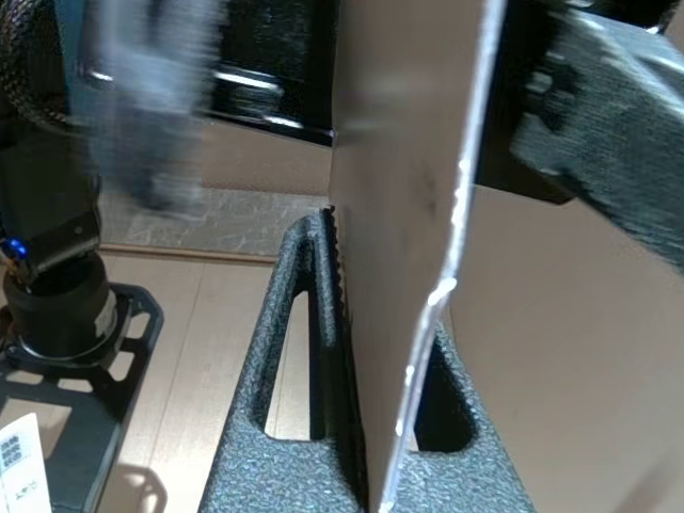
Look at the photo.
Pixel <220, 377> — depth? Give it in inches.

49.7 in.

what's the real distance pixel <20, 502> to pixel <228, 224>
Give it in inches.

51.6 in.

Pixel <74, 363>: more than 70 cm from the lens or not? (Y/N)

N.

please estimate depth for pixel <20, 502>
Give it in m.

0.293 m.

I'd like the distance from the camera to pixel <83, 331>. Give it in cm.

50.7 cm.

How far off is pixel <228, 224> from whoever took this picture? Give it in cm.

158.3 cm.

